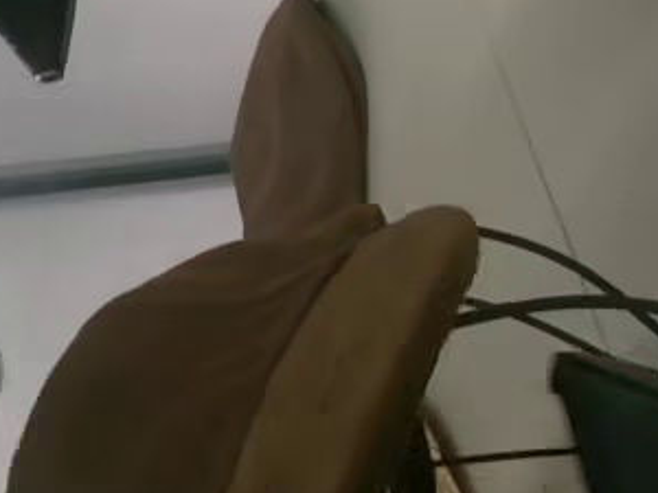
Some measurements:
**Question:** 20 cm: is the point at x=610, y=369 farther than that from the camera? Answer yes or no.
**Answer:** No

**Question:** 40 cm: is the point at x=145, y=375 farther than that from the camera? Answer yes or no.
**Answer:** No

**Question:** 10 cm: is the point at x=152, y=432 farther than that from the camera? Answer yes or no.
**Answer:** Yes

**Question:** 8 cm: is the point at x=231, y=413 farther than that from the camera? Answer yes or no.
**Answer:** Yes

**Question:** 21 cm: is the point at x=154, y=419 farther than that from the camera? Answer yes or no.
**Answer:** No

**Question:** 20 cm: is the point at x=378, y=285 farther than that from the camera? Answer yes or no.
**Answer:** No

